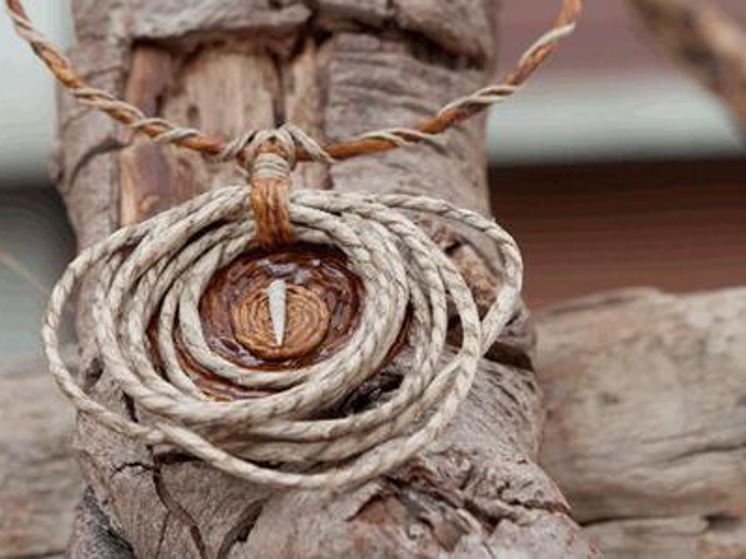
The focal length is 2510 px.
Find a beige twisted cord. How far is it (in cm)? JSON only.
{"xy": [294, 393], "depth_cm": 48.2}
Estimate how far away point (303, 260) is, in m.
0.516
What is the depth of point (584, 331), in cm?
67.1
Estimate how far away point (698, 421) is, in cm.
64.6
